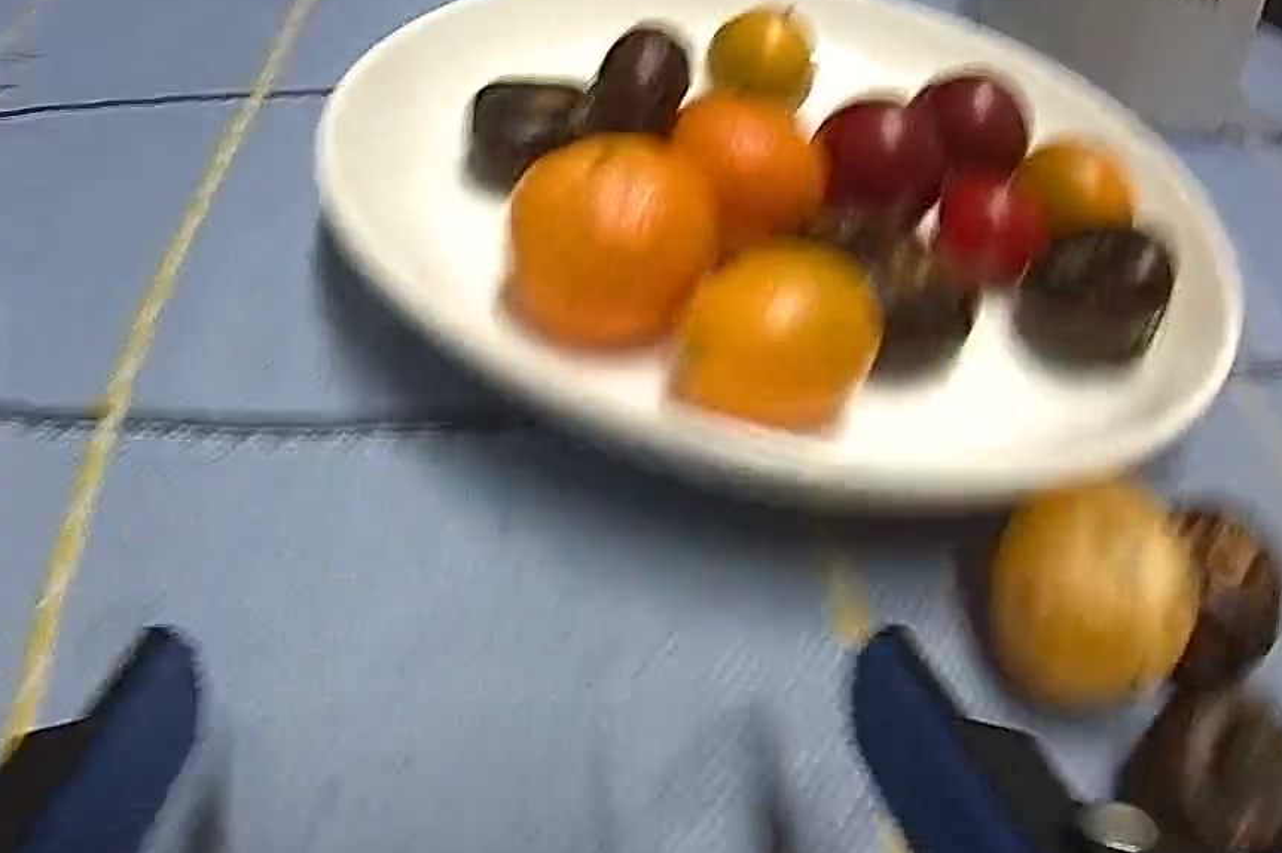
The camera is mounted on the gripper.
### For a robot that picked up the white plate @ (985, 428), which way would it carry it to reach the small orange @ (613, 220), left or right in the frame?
left

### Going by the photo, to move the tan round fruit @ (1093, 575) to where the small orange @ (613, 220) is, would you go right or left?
left

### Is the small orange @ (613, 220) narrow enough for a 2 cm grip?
no

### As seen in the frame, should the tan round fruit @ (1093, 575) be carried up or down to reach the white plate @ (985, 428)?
up

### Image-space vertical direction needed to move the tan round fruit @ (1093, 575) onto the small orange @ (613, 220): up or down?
up

